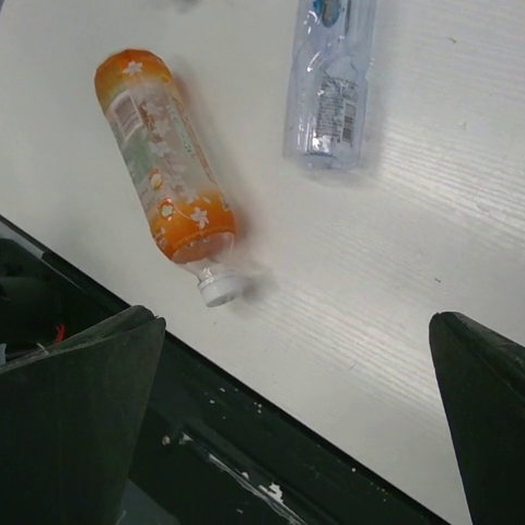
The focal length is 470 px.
In a y-up frame laid over the photo, is the y component of the offset vector from the orange bottle at <187, 208> toward the white cap at <222, 287> positive or negative?
Answer: Negative.
Cropping in from just one edge, from which edge, top or bottom, would the white cap at <222, 287> survive longer than the orange bottle at <187, 208>?
Answer: Top.
